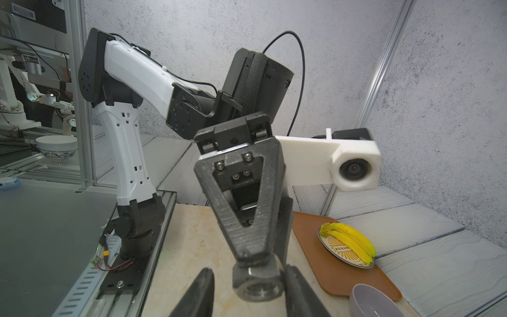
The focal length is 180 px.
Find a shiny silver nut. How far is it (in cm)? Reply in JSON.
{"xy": [257, 284], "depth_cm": 8.7}
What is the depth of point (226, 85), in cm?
21.6
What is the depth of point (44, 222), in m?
0.438
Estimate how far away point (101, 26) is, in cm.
51.6
